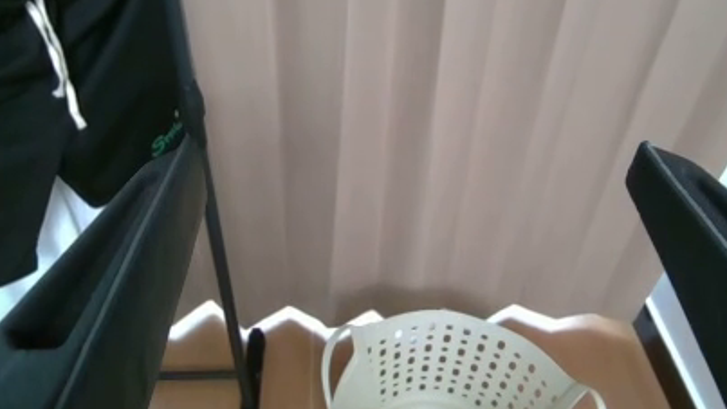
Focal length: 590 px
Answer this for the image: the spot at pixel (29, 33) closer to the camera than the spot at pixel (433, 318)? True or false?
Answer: true
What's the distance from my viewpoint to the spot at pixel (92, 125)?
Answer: about 812mm
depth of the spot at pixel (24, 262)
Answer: about 835mm
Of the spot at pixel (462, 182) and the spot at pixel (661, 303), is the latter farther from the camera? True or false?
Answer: true
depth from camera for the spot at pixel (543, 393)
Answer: about 1066mm
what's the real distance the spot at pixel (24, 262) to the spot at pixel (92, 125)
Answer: about 222mm
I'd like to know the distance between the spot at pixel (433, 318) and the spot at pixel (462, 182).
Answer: about 276mm
